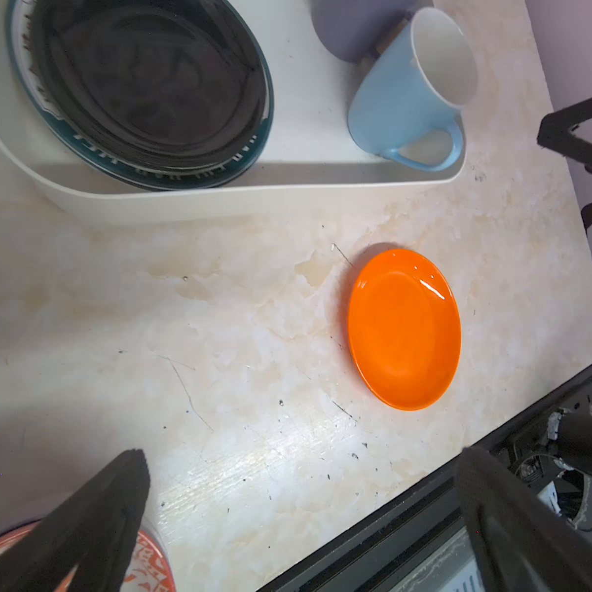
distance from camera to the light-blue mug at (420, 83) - 10.4 inches
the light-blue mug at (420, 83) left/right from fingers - 4.0 inches to the right
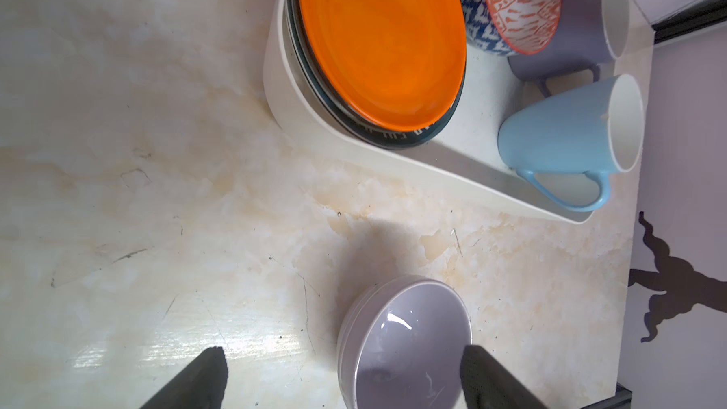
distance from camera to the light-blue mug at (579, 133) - 9.8 inches
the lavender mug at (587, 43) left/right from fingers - 9.8 inches to the right
